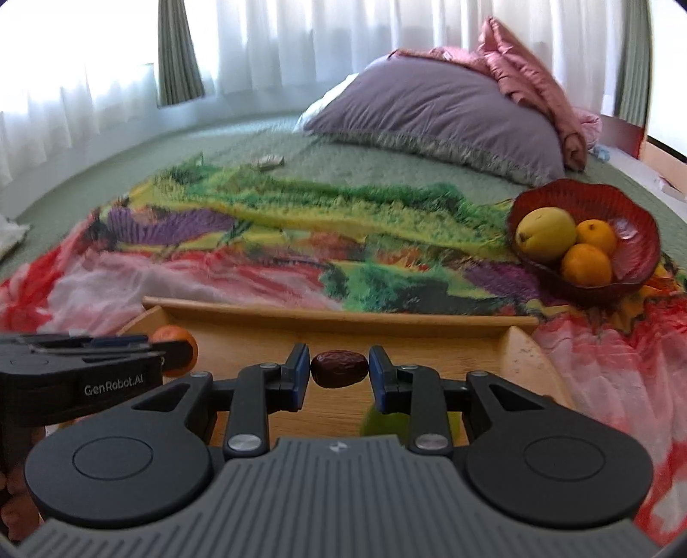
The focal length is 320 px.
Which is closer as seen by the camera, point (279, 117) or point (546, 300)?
point (546, 300)

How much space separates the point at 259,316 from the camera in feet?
0.88

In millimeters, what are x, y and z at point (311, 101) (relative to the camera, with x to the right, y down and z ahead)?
(-136, -804, 1342)

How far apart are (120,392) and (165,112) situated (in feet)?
5.69

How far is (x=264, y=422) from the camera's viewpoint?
65mm

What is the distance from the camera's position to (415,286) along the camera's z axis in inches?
12.22

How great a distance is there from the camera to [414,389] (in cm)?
8.1

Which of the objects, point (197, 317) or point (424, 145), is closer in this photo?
point (197, 317)

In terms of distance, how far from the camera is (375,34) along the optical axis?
108.2 cm

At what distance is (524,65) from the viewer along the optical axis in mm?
631

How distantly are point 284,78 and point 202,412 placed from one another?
1552mm

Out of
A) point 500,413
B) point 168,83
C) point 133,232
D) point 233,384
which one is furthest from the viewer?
point 168,83

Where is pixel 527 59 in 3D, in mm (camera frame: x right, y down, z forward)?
(527, -608, 638)

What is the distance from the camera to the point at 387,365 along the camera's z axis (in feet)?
0.35

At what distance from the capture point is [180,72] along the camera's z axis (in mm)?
1153

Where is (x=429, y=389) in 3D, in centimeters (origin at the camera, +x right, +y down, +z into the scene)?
(2.4, 3.1, 8.0)

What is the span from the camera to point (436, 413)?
0.220 ft

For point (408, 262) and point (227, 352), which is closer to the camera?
point (227, 352)

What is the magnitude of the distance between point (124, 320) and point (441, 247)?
1.129 feet

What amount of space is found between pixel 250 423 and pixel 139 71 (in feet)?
5.59

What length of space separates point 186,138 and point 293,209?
1023 mm

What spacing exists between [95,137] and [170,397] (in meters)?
1.47

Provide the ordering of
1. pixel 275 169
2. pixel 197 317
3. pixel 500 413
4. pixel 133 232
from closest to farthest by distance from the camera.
1. pixel 500 413
2. pixel 197 317
3. pixel 133 232
4. pixel 275 169
